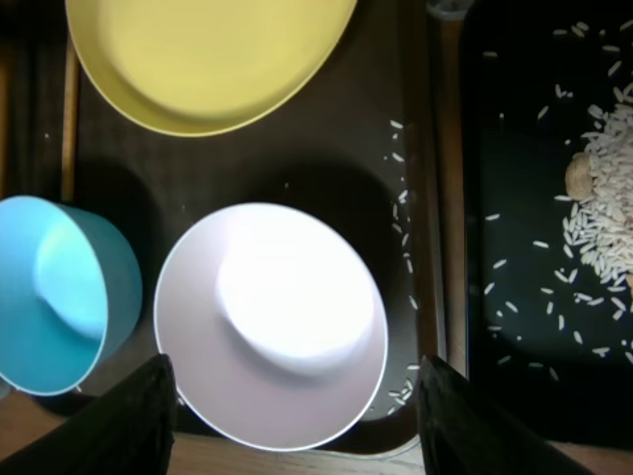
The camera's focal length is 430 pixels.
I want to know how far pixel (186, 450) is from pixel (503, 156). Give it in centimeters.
The distance is about 26.1 cm.
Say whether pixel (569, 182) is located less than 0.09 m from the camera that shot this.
No.
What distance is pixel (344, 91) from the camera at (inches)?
Maybe 9.0 in.
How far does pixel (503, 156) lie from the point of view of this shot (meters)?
0.210 m, roughly.
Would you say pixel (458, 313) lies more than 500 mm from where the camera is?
No.
